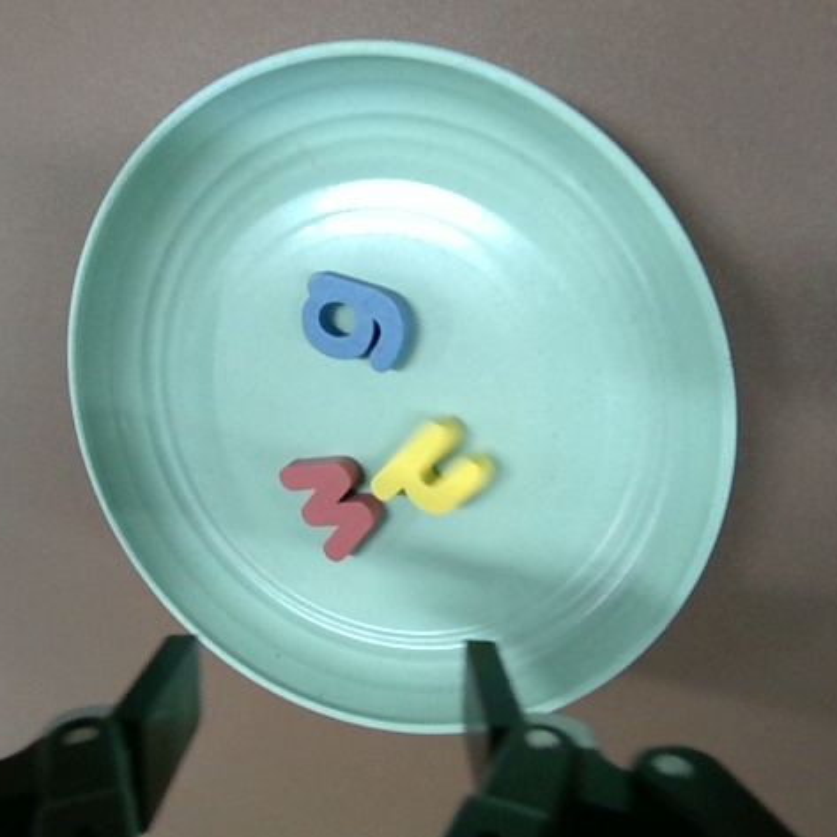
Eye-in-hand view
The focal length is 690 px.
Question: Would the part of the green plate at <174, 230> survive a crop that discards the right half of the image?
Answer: yes

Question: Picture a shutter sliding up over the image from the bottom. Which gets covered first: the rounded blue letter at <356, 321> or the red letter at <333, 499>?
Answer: the red letter

